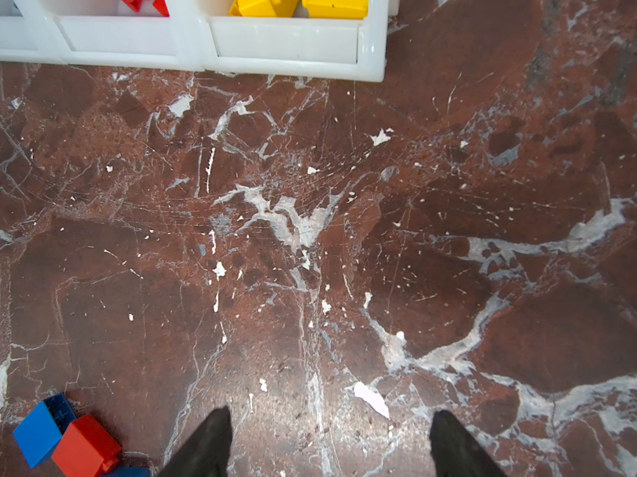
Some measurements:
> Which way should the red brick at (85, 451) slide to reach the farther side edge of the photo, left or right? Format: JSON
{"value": "right"}
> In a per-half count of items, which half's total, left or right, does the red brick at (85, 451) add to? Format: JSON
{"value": "left"}
